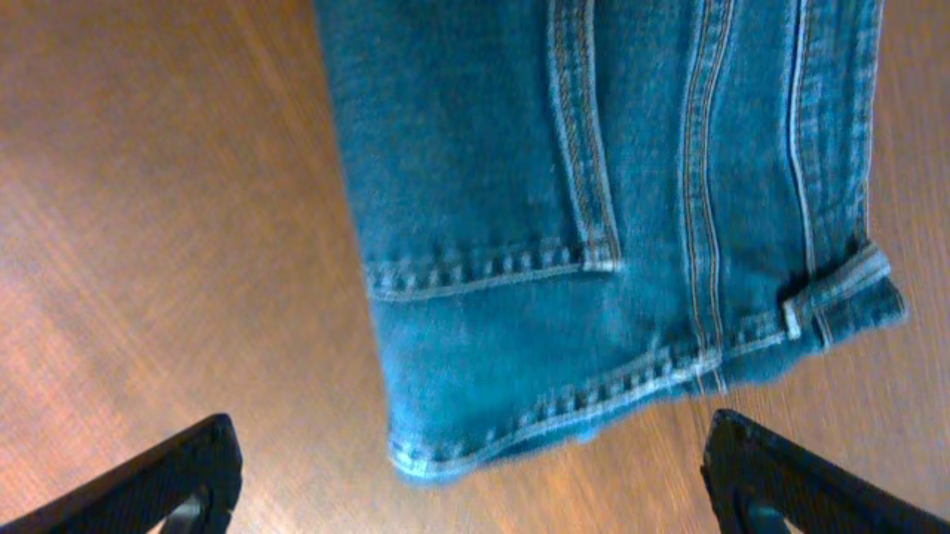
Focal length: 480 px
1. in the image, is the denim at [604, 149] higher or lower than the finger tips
Higher
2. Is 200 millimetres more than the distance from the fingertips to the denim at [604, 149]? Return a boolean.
True
